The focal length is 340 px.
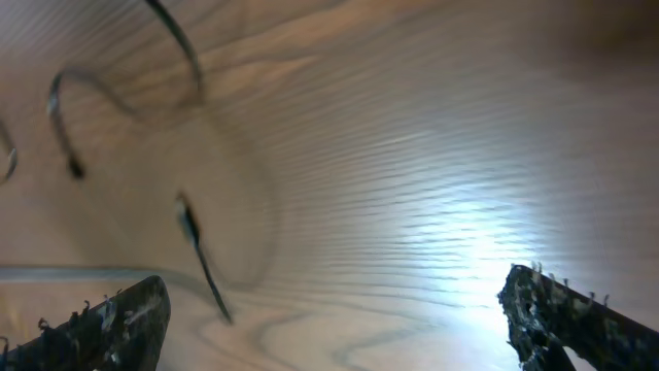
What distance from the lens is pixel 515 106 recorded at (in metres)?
0.152

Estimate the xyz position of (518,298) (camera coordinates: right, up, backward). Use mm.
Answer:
(51, -31, -88)

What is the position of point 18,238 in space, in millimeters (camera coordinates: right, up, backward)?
(-520, -93, -559)

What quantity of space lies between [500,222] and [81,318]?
177 millimetres

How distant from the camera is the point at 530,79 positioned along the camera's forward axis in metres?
0.145

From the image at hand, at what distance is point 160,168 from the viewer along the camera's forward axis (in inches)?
11.68

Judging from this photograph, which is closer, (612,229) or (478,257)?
(612,229)

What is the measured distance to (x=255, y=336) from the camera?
32.4 centimetres

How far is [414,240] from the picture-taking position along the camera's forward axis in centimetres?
20.2

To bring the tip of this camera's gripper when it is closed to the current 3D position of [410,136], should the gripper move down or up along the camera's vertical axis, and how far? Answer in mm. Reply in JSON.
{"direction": "up", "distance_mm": 60}

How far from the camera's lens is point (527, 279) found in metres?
0.087

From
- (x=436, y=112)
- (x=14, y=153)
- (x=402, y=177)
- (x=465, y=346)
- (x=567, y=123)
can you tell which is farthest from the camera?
(x=14, y=153)

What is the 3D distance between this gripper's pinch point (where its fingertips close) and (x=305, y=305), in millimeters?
189

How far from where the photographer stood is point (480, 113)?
160 mm

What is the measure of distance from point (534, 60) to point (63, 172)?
1.548 ft

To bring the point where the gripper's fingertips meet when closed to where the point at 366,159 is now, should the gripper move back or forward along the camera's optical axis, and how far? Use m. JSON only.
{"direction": "forward", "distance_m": 0.102}

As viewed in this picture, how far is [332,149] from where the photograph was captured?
20.6 cm

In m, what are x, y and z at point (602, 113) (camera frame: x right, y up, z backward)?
(0.115, 0.029, -0.138)

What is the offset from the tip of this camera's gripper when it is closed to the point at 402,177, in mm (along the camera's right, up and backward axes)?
(43, 38, -96)

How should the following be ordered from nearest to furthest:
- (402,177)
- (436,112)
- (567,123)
(567,123)
(436,112)
(402,177)

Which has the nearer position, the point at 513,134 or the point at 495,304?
the point at 513,134

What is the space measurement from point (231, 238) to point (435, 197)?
17.7cm

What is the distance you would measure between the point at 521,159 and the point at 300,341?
23.3 cm

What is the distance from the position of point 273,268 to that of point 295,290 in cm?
2.5

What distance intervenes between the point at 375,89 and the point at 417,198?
6.6cm

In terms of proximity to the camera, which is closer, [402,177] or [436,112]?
[436,112]

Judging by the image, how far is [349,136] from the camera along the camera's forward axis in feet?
0.646
